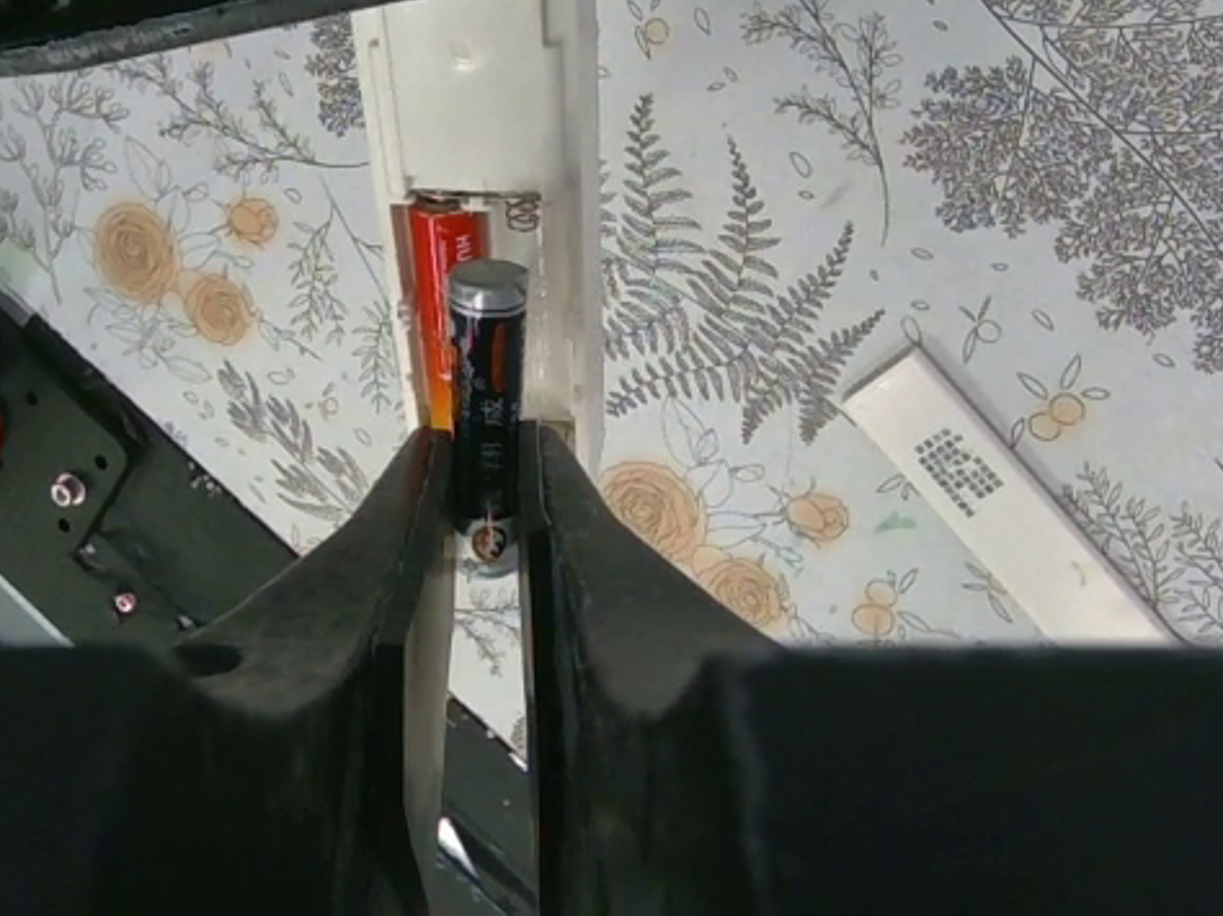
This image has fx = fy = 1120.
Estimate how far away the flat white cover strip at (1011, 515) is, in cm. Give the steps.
True size ~ 2.9 cm
Edges: (971, 552), (1044, 487)
Size in pixels = sqrt((1044 - 971)**2 + (552 - 487)**2) = 98 px
Distance = focal length * true size / size in pixels = 1120 * 2.9 / 98 = 33.1 cm
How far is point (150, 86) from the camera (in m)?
0.407
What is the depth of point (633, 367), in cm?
36.7
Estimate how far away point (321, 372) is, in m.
0.413
